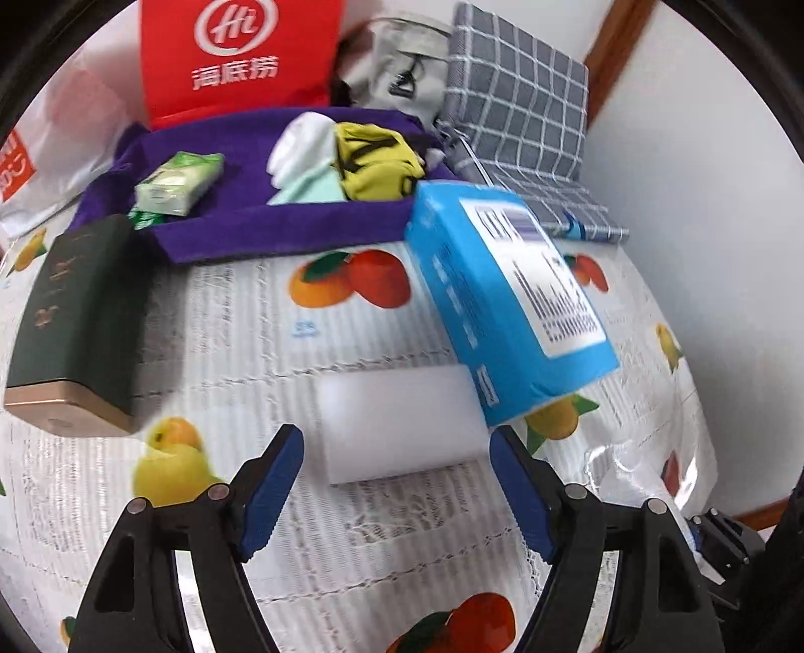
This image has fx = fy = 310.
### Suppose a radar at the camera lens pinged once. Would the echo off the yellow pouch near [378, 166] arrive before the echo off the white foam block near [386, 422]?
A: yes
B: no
B

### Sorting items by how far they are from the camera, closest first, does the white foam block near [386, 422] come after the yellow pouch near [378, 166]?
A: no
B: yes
A

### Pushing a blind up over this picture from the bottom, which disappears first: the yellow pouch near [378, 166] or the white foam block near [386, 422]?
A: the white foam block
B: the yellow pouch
A

